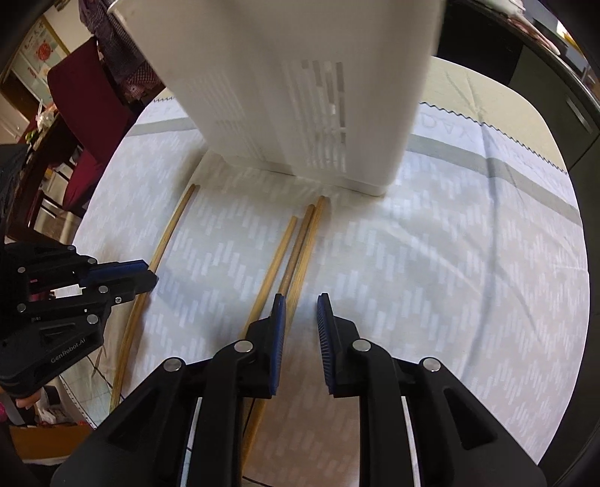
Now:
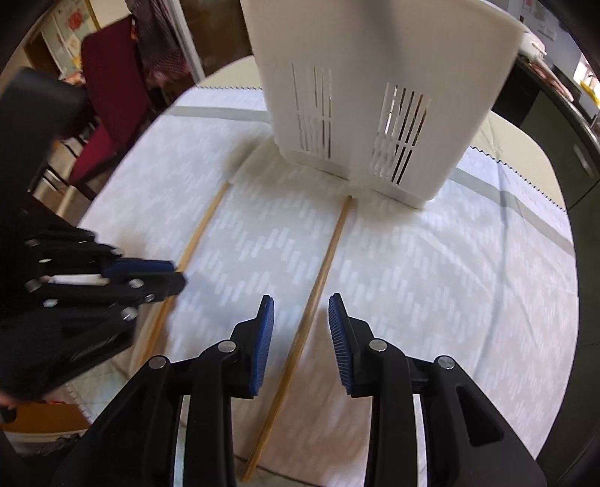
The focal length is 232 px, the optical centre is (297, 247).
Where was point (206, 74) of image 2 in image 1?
hidden
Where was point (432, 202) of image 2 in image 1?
[396, 185]
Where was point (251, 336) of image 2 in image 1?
on the gripper
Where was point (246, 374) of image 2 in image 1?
on the gripper
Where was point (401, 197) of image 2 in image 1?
[355, 187]
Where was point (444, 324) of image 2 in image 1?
[416, 332]
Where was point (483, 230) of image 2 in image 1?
[465, 210]
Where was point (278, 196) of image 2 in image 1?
[223, 207]
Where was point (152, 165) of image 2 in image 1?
[117, 192]
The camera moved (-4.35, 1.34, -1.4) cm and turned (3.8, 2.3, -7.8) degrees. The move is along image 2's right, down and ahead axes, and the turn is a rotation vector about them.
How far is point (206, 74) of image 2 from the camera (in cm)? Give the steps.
In image 1: hidden, so can't triangulate
Depth by eye ≈ 77.2 cm
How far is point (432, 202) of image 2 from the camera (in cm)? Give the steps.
In image 1: (396, 185)
Lens distortion: too large to triangulate
Depth by eye ≈ 16.6 cm
